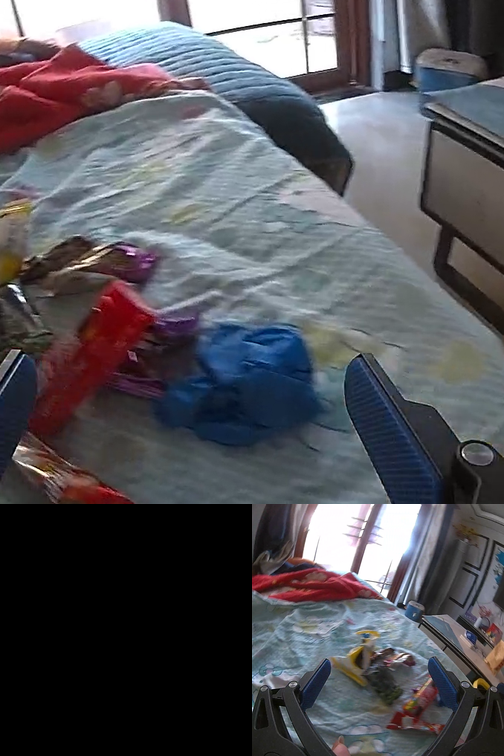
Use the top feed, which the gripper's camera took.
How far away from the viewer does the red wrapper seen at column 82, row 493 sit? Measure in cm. 18 centimeters
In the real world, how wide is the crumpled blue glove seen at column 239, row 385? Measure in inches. 3 inches
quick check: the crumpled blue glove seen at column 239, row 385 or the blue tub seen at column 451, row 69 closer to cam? The crumpled blue glove
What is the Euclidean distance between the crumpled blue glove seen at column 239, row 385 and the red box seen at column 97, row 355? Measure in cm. 7 centimeters
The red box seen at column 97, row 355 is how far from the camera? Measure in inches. 9 inches
